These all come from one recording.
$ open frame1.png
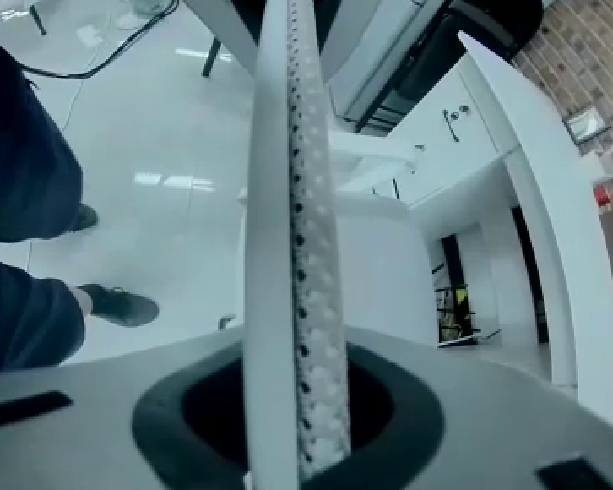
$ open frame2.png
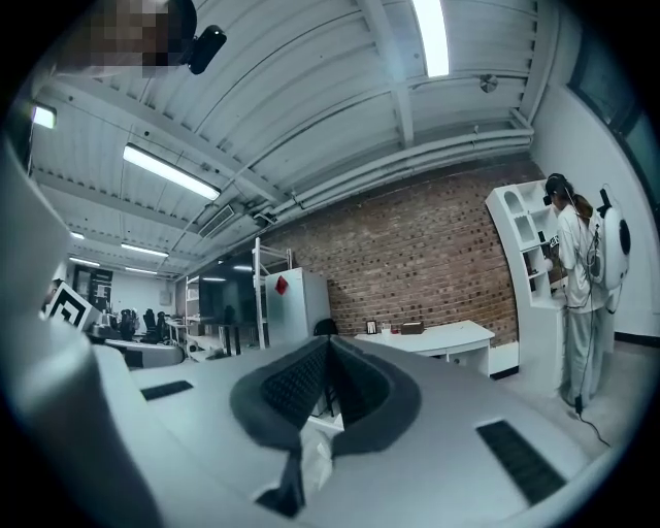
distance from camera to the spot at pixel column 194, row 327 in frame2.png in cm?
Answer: 266.4
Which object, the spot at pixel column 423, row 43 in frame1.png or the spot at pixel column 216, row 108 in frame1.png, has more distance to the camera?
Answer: spot at pixel column 216, row 108 in frame1.png
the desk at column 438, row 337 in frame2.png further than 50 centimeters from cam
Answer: Yes
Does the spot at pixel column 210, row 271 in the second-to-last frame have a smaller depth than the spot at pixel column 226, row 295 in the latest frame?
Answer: Yes
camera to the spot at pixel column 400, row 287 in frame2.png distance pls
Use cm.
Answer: 155.8
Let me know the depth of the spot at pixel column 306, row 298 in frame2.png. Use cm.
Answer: 143.8
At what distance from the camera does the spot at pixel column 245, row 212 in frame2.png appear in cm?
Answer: 222.7
